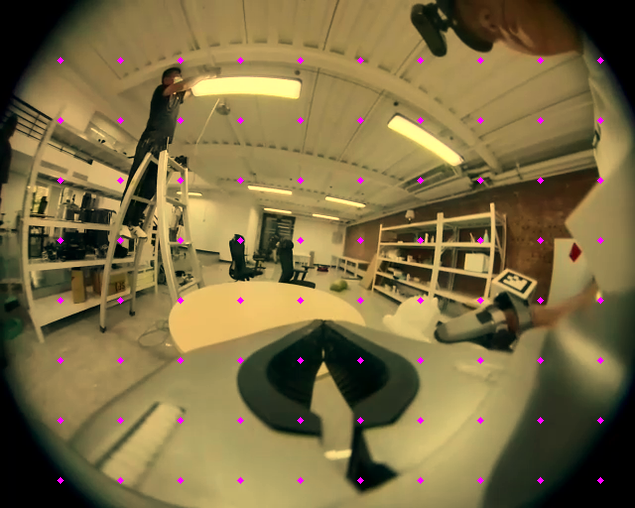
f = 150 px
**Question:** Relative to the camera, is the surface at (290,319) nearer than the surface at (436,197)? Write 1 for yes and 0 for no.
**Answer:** 1

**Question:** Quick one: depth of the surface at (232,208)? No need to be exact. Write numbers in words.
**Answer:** Four hundred fifty centimetres.

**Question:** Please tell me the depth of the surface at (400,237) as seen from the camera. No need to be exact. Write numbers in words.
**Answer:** Three hundred ninety-two centimetres.

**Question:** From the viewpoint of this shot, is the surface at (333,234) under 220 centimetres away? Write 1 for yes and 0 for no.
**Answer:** 0

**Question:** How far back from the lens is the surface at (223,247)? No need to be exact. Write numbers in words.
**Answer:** Four hundred fifty-eight centimetres.

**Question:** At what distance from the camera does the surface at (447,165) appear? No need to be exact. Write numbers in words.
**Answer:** One hundred fifty-six centimetres.

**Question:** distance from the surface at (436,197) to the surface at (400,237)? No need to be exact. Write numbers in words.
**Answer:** One hundred forty-five centimetres.

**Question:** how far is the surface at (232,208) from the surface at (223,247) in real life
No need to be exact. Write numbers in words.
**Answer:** One hundred thirty-four centimetres.

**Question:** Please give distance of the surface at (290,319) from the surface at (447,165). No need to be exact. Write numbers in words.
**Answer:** Two hundred sixty-three centimetres.

